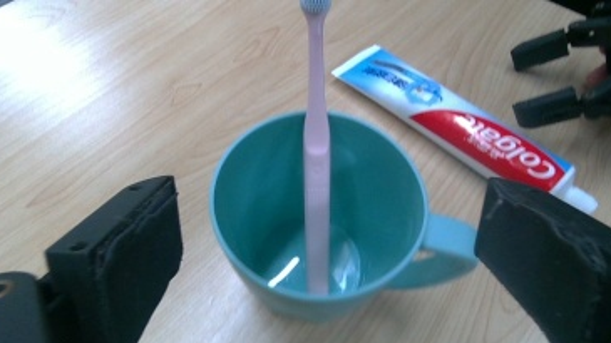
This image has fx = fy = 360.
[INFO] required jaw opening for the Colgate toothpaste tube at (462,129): 3.7 cm
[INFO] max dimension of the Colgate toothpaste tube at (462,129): 21.3 cm
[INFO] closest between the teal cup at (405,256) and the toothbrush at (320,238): the teal cup
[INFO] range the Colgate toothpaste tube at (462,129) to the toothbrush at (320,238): 14.8 cm
